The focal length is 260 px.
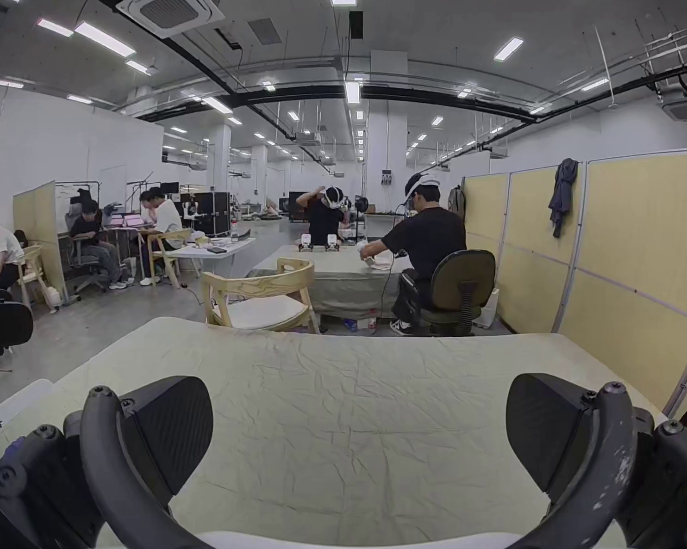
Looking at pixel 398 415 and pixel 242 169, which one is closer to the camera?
pixel 398 415

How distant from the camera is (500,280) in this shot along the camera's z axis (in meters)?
2.169

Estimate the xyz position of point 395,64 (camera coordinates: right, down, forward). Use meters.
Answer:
(1.282, -5.480, 5.284)

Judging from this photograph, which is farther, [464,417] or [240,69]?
[240,69]

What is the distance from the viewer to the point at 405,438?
563 millimetres

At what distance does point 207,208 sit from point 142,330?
5.953 m

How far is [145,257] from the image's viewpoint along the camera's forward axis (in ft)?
9.403

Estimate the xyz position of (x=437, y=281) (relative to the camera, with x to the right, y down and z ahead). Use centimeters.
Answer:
(51.0, 4.6, 136.9)

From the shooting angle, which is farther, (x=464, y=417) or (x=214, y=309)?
(x=214, y=309)

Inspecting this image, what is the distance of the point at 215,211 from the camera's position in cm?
618.8

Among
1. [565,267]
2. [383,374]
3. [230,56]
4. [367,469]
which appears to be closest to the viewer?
[367,469]

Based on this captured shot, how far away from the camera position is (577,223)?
1.158 metres

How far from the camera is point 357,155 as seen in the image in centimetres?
779.2

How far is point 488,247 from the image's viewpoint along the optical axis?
242.9 centimetres

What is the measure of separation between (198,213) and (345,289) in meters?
5.561

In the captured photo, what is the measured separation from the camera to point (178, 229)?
291.7 cm

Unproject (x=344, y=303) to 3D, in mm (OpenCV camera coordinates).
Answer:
(4, 227, 2073)

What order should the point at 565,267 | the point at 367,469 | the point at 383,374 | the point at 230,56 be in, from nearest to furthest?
the point at 367,469
the point at 383,374
the point at 565,267
the point at 230,56

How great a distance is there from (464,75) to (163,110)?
347.83 inches

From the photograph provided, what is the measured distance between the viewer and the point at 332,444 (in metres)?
0.555

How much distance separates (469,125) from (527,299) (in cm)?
791.1

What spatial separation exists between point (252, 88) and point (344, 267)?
21.114 feet

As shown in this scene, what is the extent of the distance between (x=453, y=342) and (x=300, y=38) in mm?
7247
